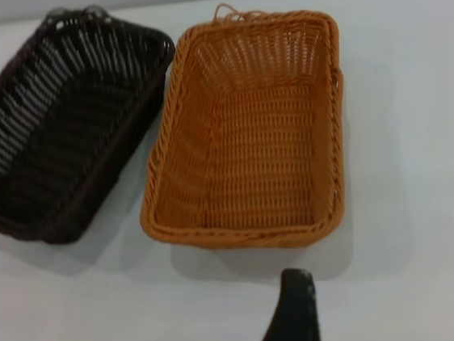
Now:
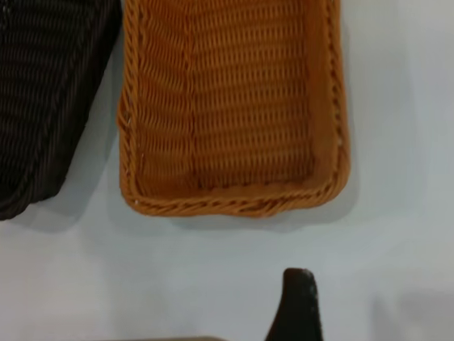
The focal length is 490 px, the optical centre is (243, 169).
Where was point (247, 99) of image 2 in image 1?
[260, 170]
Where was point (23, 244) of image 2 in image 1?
[37, 281]
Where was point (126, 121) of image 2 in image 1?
[155, 165]
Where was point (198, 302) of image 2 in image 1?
out of view
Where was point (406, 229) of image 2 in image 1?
[395, 290]
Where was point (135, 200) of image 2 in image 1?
[151, 228]
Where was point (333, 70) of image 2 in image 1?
[334, 137]
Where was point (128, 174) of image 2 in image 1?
[149, 207]
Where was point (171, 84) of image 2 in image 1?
[196, 150]
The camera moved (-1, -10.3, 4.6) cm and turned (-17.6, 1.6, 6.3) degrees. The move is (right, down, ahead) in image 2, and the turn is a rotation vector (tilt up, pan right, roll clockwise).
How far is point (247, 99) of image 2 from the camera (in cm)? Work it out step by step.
Same point in image 1: (260, 170)
Lens distortion: small
With the camera's turn undone = (260, 170) rotated by (17.6, -1.6, -6.3) degrees = (238, 14)
Shift in y = 14 - 99 = -85 px
Pixels from centre = 14 - 169 = -155 px
Depth = (focal length * move down - pixels from centre * move ahead) / shift = (490 * (-10.3) - (-155) * 4.6) / (-85) = (-5047 - (-713)) / (-85) = -4334 / (-85) = 51.0 cm
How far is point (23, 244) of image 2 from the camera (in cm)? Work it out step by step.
Same point in image 1: (37, 281)
Lens distortion: small
With the camera's turn undone = (37, 281) rotated by (17.6, -1.6, -6.3) degrees = (32, 151)
Shift in y = 151 - 244 = -93 px
Pixels from centre = 151 - 169 = -18 px
Depth = (focal length * move down - pixels from centre * move ahead) / shift = (490 * (-10.3) - (-18) * 4.6) / (-93) = (-5047 - (-82.8)) / (-93) = -4964.2 / (-93) = 53.4 cm
